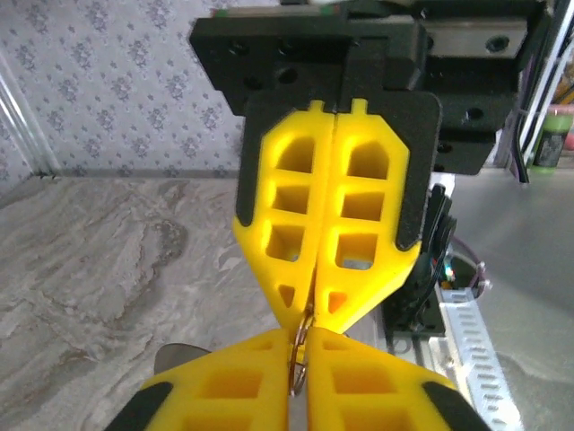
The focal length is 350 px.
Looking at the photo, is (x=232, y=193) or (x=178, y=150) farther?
(x=178, y=150)

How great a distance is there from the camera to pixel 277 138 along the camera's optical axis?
0.320 ft

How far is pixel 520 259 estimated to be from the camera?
1.631 feet

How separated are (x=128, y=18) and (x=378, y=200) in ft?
2.331

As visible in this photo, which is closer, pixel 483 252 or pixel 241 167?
pixel 241 167

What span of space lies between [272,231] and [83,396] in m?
0.395

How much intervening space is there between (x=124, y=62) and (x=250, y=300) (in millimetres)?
530

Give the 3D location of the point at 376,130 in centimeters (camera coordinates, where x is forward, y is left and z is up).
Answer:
(9.2, -2.2, 2.2)

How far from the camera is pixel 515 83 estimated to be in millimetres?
109

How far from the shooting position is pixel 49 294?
1.603ft

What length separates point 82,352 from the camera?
0.415 m

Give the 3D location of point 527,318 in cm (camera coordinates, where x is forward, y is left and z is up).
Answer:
(42.0, -28.6, -12.3)

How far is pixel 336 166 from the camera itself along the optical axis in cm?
9.4

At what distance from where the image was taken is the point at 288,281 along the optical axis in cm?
9.6

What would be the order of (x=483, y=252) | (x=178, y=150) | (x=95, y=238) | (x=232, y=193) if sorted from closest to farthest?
1. (x=483, y=252)
2. (x=95, y=238)
3. (x=232, y=193)
4. (x=178, y=150)

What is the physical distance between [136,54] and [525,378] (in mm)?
777

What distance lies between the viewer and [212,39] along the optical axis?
104 mm

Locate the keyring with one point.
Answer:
(300, 342)
